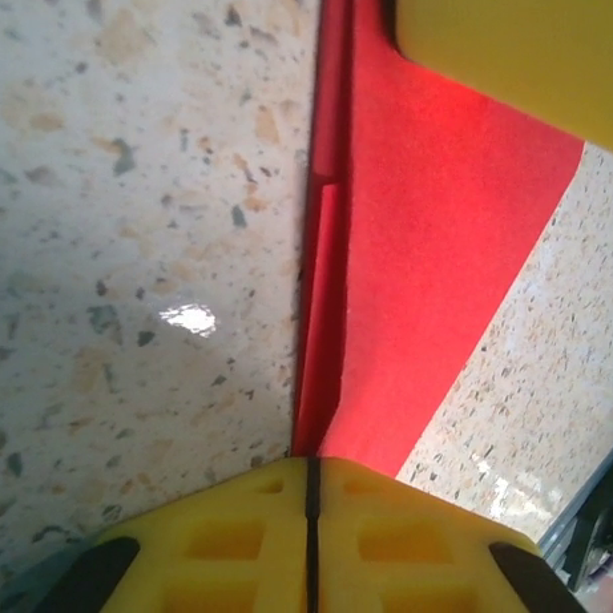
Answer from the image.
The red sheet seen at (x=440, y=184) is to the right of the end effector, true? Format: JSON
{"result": true}
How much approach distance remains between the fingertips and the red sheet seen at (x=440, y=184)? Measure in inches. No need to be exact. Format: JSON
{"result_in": 1}
